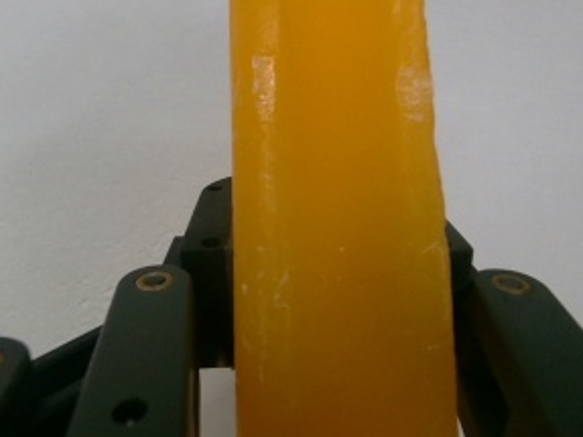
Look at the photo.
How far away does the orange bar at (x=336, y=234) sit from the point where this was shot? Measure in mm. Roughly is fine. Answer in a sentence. That's 73 millimetres.
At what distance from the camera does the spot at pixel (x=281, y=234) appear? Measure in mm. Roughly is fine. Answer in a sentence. It's 72 millimetres away.
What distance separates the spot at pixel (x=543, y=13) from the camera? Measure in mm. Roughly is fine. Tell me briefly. About 197 millimetres.
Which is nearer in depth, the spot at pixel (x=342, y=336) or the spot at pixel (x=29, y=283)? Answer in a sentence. That's the spot at pixel (x=342, y=336).
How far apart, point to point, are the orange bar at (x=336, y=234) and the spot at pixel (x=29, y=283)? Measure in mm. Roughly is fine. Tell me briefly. ~128 millimetres
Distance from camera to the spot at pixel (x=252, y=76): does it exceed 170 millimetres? no
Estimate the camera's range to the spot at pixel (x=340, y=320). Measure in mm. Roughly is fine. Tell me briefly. 70 millimetres.
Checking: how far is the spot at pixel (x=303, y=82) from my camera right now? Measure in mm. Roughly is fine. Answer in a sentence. Its depth is about 77 millimetres.
